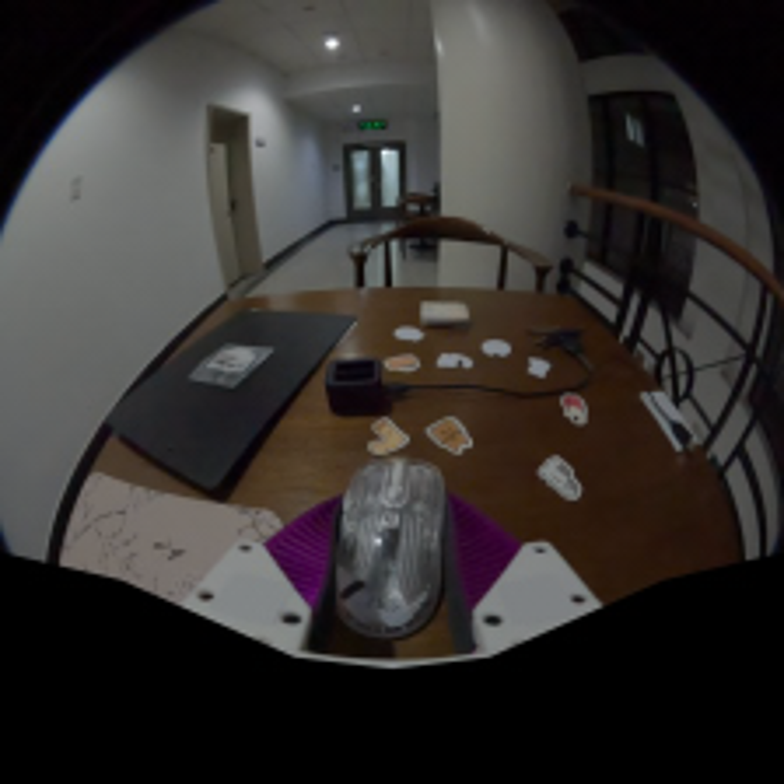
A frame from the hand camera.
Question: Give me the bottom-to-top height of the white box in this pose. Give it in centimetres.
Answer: Approx. 1.7 cm

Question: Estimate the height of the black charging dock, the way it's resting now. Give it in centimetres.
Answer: Approx. 3.0 cm

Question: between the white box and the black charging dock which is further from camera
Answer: The white box

